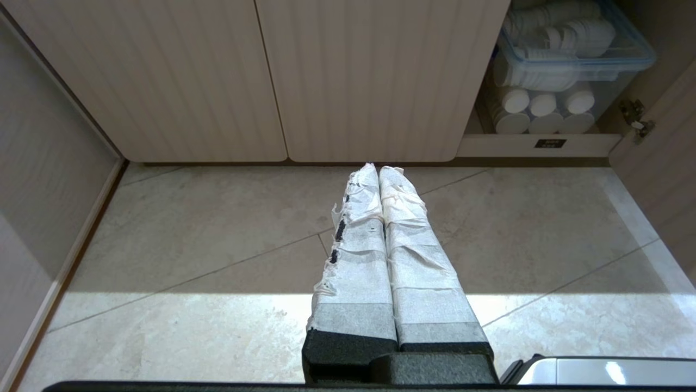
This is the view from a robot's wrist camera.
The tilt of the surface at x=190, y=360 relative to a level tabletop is 0 degrees.
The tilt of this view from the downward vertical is 37 degrees.
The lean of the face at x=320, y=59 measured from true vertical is 3 degrees.
